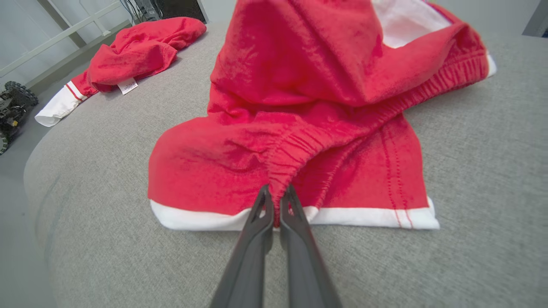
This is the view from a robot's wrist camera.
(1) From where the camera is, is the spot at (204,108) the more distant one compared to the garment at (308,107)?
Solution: Yes.
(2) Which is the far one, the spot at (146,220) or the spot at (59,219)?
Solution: Looks like the spot at (59,219).
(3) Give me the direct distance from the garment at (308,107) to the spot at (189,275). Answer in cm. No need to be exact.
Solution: 13 cm
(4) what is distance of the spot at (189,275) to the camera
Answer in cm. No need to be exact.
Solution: It's roughly 13 cm from the lens.
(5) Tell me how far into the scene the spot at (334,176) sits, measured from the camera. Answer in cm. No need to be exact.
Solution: Roughly 13 cm from the viewpoint.
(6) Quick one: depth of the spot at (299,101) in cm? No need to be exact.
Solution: Roughly 14 cm from the viewpoint.
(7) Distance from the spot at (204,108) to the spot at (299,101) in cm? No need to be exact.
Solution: approx 13 cm
